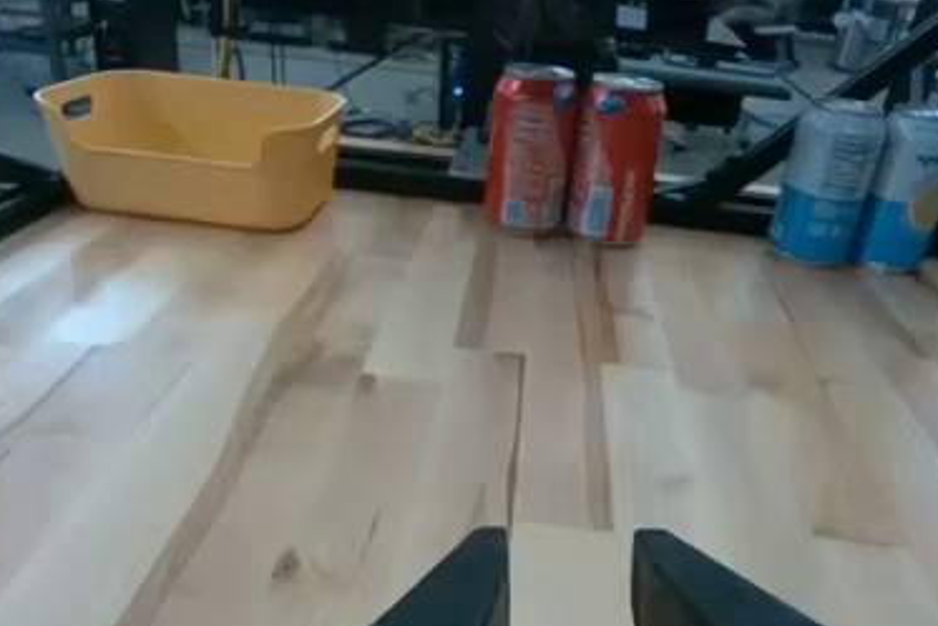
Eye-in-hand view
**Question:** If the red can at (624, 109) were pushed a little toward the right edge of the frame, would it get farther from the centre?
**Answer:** yes

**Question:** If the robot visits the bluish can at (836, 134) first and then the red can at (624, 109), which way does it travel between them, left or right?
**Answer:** left

